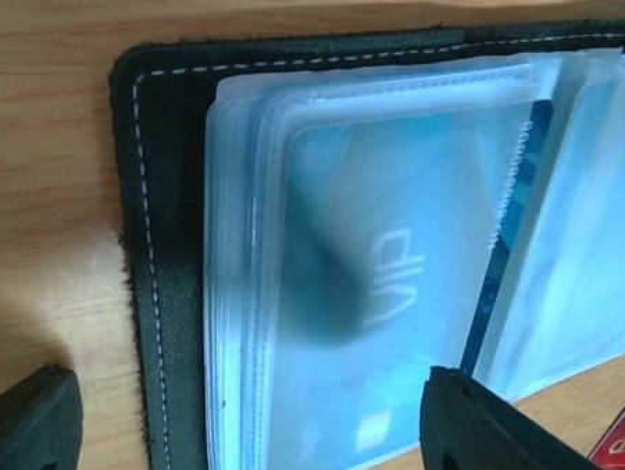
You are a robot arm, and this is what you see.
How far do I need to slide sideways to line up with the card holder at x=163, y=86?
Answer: 12 mm left
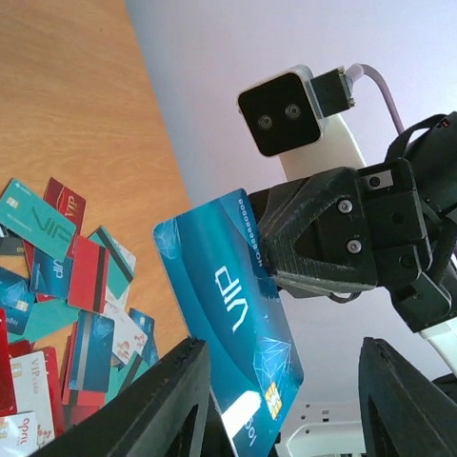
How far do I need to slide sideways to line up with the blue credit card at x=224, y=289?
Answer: 19 mm left
